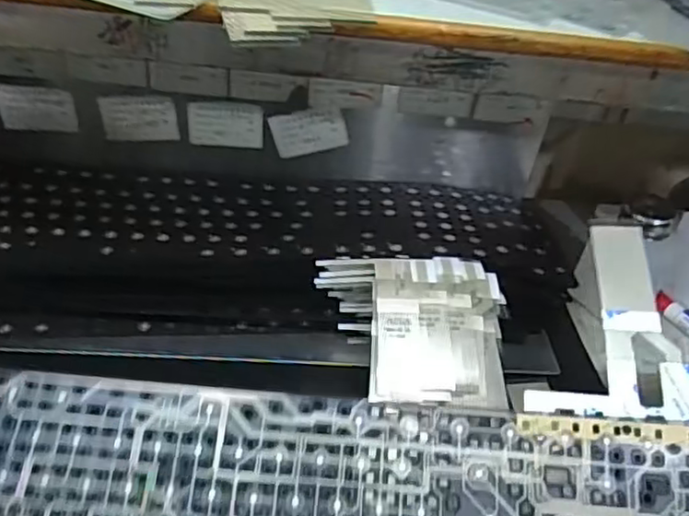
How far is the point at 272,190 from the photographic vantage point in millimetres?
545

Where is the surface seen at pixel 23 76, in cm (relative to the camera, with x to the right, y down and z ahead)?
(-25.0, -14.1, 50.3)

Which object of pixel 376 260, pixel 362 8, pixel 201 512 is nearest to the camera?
pixel 201 512

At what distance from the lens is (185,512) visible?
0.289 meters

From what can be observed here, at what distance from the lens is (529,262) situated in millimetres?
474

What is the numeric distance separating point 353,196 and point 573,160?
30.2 cm

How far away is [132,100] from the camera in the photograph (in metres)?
0.518

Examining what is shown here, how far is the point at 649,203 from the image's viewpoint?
0.497 metres

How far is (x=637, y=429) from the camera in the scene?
300 millimetres

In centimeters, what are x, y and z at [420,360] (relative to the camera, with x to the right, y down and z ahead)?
(4.7, 6.4, 40.0)

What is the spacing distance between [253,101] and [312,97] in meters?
0.048

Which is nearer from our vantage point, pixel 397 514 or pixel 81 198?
pixel 397 514

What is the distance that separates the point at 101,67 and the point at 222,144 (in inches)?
4.29

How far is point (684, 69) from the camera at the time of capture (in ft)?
1.091

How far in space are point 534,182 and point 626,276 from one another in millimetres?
414

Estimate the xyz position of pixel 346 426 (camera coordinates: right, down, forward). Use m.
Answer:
(0.001, 0.079, 0.304)

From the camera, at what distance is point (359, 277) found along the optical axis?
1.460 ft

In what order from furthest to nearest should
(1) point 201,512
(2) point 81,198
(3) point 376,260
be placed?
(2) point 81,198 → (3) point 376,260 → (1) point 201,512

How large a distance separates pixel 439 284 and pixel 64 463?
0.247 meters

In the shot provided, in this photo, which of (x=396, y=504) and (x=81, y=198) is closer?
(x=396, y=504)

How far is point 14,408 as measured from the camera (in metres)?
0.307

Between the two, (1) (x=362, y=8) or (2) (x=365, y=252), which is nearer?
(1) (x=362, y=8)

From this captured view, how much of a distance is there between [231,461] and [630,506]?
0.183 meters
